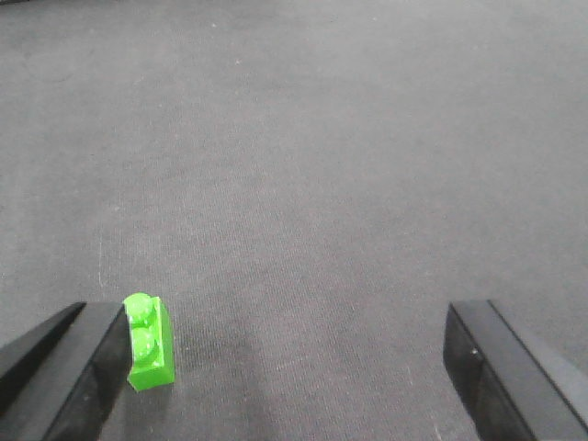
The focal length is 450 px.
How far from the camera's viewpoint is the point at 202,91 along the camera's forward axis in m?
0.650

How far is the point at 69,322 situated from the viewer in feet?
0.348

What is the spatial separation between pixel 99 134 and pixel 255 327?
1.153 ft

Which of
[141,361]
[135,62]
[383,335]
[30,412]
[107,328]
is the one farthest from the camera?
[135,62]

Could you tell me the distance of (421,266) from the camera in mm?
438

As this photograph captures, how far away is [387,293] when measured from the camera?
0.420 metres

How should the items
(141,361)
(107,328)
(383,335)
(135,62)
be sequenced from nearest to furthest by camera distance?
1. (107,328)
2. (141,361)
3. (383,335)
4. (135,62)

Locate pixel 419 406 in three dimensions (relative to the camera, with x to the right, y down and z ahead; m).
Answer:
(0.105, 0.160, 0.354)

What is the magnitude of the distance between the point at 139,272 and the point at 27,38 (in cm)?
55.9

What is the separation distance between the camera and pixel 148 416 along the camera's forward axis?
1.163 feet

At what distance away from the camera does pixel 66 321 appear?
0.105m

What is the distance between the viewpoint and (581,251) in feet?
1.454

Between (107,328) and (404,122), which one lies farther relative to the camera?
(404,122)

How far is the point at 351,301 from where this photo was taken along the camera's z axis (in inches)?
16.37

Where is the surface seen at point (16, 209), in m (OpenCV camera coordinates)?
(-0.301, 0.010, 0.514)

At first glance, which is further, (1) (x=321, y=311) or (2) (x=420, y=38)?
(2) (x=420, y=38)

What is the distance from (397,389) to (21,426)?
0.338 meters

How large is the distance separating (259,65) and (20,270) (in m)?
0.425

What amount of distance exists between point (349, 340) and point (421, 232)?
142mm

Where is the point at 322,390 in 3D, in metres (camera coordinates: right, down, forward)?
(0.032, 0.152, 0.365)

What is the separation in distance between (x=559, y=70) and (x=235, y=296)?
56.7 cm

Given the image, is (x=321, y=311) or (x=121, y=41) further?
(x=121, y=41)

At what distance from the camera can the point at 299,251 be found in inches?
17.96
